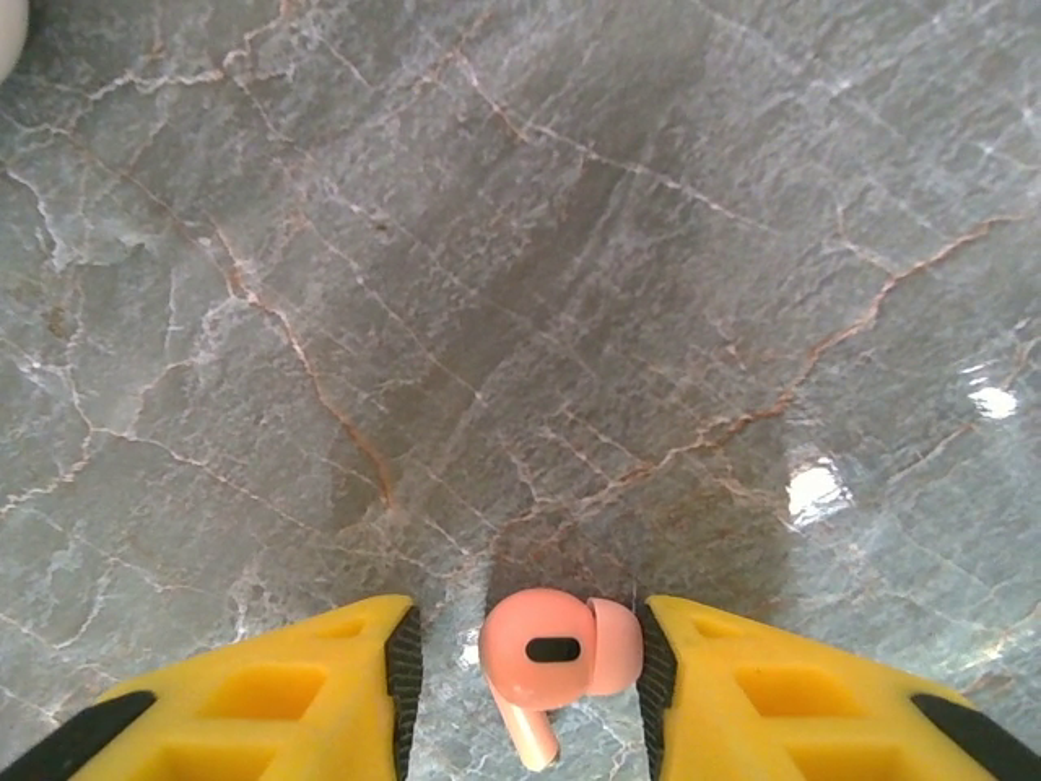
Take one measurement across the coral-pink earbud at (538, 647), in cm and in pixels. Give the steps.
True span ≈ 1.6 cm
Edges: (498, 606), (584, 694)
Span in pixels = √((584 − 498)² + (694 − 606)²) = 123 px
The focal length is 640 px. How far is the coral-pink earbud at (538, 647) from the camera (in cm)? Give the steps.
Depth = focal length × true span ÷ span in pixels = 640 × 1.6 ÷ 123 = 8.3 cm
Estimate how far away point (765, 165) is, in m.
0.072
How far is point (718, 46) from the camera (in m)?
0.068
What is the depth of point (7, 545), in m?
0.097
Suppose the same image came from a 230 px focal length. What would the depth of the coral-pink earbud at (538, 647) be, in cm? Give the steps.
Depth = focal length × true span ÷ span in pixels = 230 × 1.6 ÷ 123 = 3.0 cm
